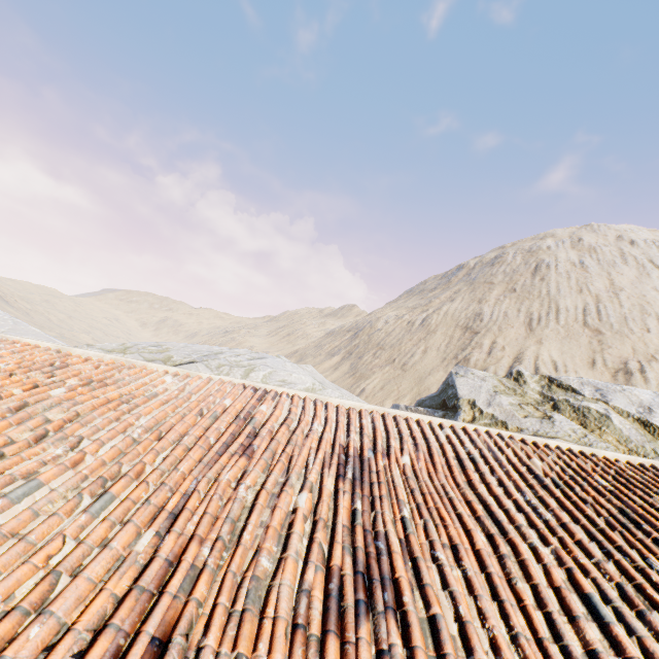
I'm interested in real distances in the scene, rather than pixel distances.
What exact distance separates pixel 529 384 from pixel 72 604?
16597 mm

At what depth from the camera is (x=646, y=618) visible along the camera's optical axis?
2.44m

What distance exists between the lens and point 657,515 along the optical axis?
380 centimetres

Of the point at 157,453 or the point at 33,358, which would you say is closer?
the point at 157,453

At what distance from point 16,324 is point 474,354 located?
39.8 meters

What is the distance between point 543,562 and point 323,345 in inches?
2461

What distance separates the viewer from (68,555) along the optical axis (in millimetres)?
2096

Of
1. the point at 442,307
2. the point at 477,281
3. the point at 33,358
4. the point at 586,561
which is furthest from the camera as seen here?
the point at 477,281

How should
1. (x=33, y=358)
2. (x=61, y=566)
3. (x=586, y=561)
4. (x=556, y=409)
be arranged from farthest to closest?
(x=556, y=409)
(x=33, y=358)
(x=586, y=561)
(x=61, y=566)

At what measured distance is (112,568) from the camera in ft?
6.91

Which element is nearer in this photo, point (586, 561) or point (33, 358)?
point (586, 561)

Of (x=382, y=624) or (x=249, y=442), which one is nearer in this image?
(x=382, y=624)

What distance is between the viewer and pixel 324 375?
4859 cm

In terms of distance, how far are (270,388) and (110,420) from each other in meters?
2.28

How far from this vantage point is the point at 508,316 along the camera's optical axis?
44562 mm

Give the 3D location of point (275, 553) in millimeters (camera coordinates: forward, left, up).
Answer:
(2424, 398, -1647)

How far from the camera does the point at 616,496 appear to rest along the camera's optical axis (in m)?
4.08

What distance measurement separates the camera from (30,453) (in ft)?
9.68

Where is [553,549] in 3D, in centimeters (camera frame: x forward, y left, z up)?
(295, -200, -197)

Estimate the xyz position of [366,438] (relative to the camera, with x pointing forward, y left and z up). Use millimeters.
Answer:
(4355, -483, -1436)

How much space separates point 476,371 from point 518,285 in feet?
141

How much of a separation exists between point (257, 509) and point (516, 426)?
38.6 feet

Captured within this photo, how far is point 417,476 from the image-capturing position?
12.2 ft
